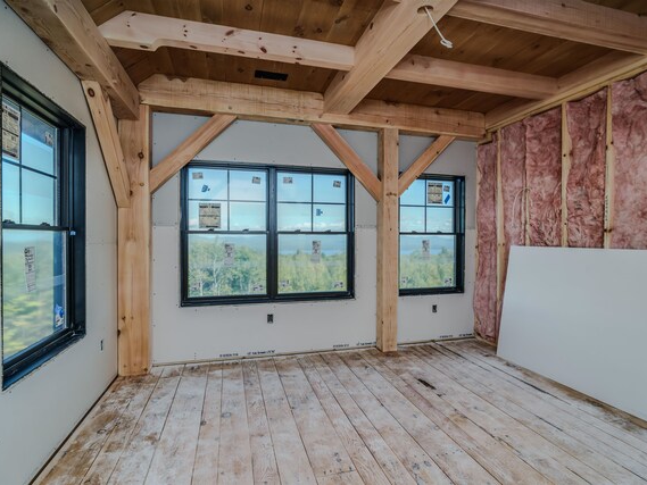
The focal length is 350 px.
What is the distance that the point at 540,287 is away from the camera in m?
3.46

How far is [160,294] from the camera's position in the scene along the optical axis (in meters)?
3.48

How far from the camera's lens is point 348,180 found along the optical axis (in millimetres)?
4037

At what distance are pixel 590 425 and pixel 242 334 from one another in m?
3.02

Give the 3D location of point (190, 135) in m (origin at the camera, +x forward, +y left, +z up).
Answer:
(3.45, 1.33, 1.07)

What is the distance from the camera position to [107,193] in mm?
2940

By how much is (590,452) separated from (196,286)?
11.2 feet

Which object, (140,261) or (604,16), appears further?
(140,261)

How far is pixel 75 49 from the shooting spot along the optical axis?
6.77ft

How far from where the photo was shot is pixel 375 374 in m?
3.34

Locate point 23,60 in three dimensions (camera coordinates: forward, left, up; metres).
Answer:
(1.78, 1.55, 0.94)

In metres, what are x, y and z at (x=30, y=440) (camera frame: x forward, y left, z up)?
(1.83, 1.55, -1.05)

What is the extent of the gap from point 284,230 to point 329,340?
1.35 m

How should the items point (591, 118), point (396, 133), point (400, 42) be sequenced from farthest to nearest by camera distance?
point (396, 133)
point (591, 118)
point (400, 42)

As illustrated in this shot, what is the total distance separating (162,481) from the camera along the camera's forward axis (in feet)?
6.12

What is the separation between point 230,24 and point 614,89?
3125 millimetres

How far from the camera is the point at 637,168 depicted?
277cm

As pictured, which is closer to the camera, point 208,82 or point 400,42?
point 400,42

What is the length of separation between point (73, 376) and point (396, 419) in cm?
226

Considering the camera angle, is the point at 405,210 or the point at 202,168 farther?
the point at 405,210

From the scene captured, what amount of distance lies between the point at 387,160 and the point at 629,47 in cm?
211

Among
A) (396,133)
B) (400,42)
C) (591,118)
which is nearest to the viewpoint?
(400,42)

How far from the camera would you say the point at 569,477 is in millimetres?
1912
